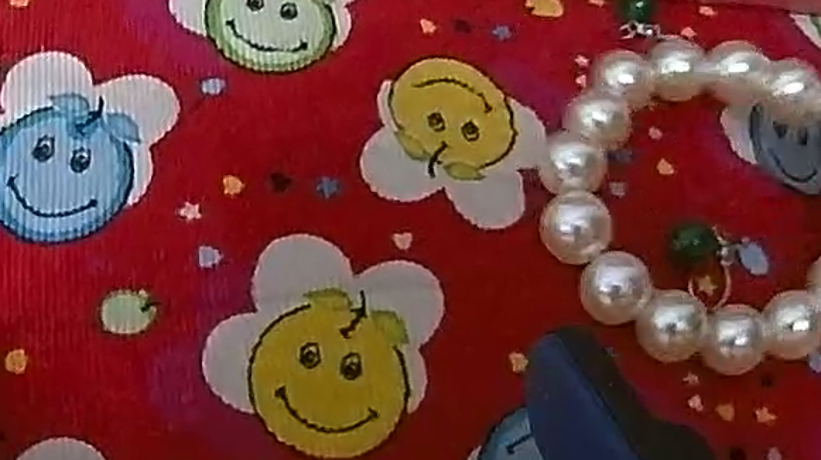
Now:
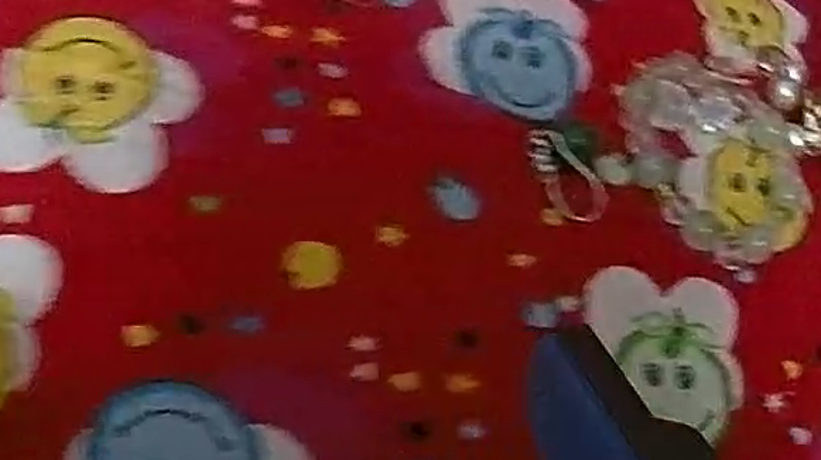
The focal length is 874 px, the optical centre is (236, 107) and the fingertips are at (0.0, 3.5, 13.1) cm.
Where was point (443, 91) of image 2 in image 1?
[739, 160]
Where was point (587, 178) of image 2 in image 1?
out of view
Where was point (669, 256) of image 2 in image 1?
out of view
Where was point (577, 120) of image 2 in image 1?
out of view
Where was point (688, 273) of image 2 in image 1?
out of view
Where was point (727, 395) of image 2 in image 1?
out of view
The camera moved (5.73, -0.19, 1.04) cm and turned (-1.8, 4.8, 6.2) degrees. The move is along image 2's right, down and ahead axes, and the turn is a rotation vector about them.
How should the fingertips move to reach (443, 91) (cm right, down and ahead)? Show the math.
In image 1: (739, 160)
Lens distortion: too large to triangulate
Depth by eye ≈ 17.2 cm
Right of the camera = (x − centre x) × depth ÷ focal length = (443 − 236) × 17.2 ÷ 874 = 4.1 cm
Down from the camera = (y − centre y) × depth ÷ focal length = (91 − 107) × 17.2 ÷ 874 = -0.3 cm
Offset = (right, down, depth) − fingertips = (4.1, -0.3, 17.2) − (0.0, 3.5, 13.1) = (4.1, -3.8, 4.1) cm
Between the fingers? no
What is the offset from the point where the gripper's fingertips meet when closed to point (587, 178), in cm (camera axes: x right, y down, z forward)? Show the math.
In image 1: out of view, so can't triangulate
Depth by eye ≈ 16.3 cm
Right of the camera ≈ 6.9 cm
Down from the camera ≈ 1.4 cm
Offset = (right, down, depth) − fingertips = (6.9, 1.4, 16.3) − (0.0, 3.5, 13.1) = (6.9, -2.1, 3.2) cm
Between the fingers? no
